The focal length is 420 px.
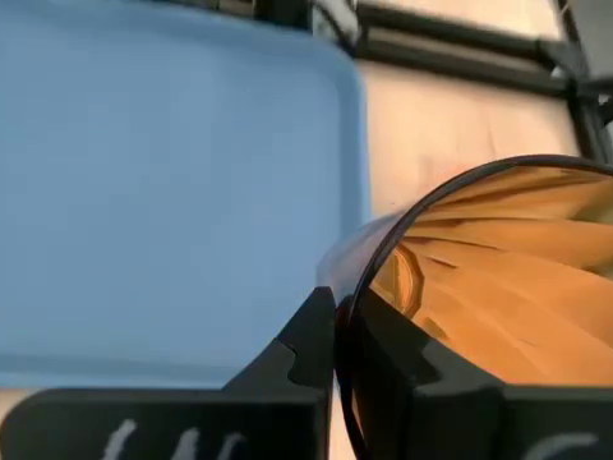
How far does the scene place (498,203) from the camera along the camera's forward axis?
0.428 feet

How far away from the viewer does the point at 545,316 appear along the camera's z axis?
136 millimetres

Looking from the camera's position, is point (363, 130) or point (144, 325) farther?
point (363, 130)

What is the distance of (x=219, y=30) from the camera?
1.288ft

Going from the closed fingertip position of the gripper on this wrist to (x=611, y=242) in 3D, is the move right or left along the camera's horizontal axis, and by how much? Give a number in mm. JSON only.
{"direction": "right", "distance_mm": 85}

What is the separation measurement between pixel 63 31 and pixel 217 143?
0.583 feet

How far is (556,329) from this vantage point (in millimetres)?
135

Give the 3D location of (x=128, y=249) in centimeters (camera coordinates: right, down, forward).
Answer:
(-13.7, 1.5, 31.3)

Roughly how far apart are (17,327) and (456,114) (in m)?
0.439

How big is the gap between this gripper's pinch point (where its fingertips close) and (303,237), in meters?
0.242

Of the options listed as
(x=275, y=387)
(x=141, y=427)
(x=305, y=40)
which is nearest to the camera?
(x=141, y=427)

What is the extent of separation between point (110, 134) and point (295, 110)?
167 millimetres

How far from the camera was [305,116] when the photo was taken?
0.396 metres

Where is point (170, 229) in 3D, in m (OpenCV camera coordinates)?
(-0.108, 0.000, 0.326)

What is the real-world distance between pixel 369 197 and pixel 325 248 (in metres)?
0.057

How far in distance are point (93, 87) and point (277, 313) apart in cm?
25.3

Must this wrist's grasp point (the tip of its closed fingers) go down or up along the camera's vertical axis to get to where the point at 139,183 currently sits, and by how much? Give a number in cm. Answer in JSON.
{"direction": "up", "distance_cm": 5.7}

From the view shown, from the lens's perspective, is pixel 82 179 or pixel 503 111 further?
pixel 503 111

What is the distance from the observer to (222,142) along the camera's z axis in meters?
0.365

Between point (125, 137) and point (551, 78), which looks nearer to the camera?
point (125, 137)

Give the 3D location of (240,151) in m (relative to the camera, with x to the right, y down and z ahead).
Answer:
(-0.059, -0.070, 0.366)

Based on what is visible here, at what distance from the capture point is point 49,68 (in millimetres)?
352

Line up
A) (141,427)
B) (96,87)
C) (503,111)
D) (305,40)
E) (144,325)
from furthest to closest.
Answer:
1. (503,111)
2. (305,40)
3. (96,87)
4. (144,325)
5. (141,427)

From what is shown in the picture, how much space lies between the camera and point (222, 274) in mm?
323

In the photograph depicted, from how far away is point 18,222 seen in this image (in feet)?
0.988

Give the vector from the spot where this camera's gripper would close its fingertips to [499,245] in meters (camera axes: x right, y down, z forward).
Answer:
(0.057, -0.014, 0.030)

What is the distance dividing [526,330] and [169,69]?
1.191 feet
